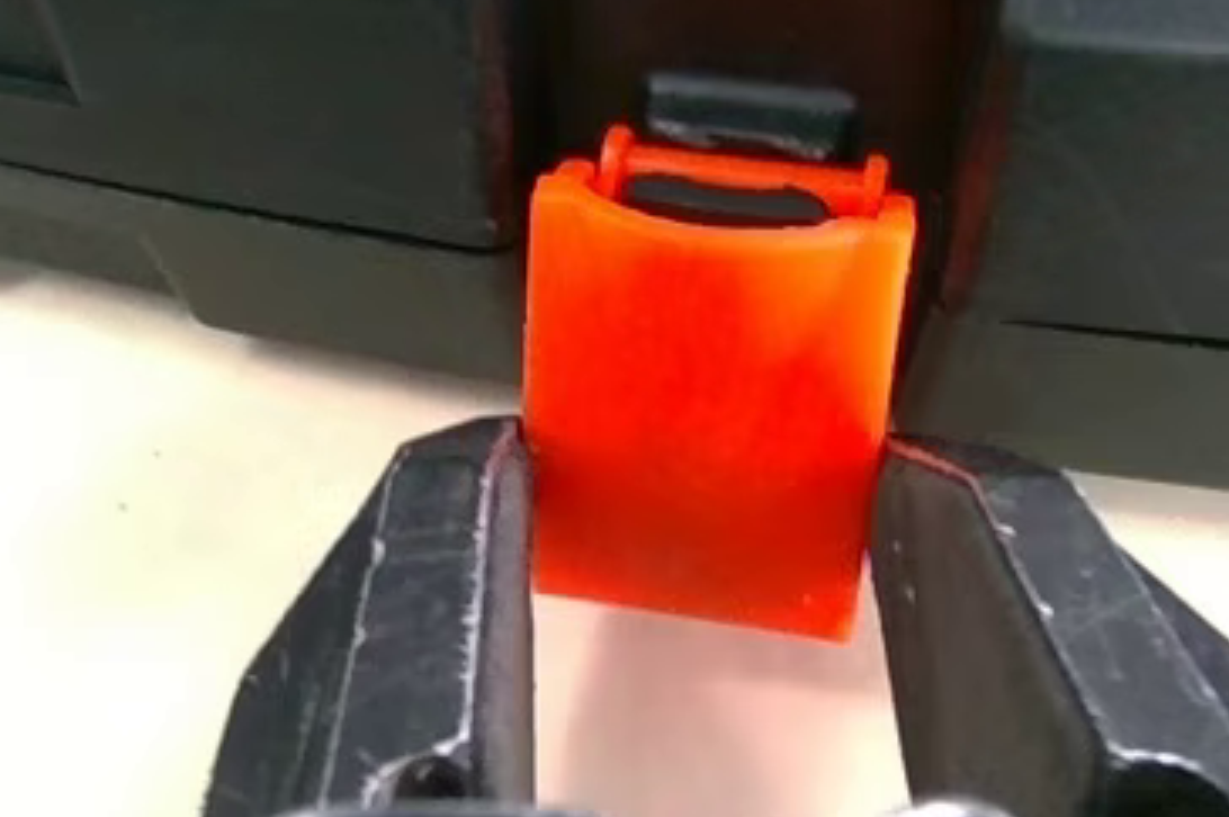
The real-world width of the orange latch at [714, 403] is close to 2.8 centimetres.
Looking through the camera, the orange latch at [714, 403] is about 10.1 centimetres away.
